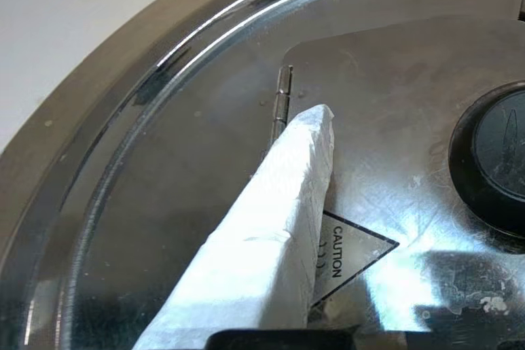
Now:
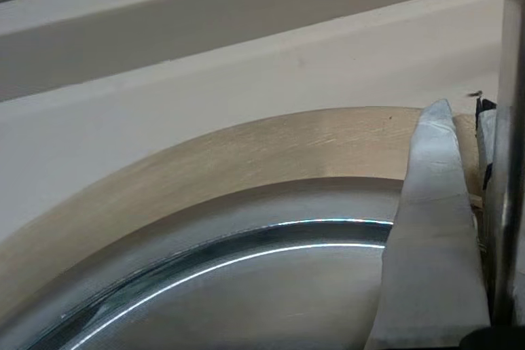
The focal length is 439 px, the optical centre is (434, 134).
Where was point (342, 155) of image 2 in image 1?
out of view
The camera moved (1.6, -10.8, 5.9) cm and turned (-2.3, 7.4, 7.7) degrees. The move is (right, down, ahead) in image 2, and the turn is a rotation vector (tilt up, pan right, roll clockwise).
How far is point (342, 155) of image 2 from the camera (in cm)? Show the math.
Same point in image 1: out of view, so can't triangulate
Depth by eye ≈ 12.2 cm
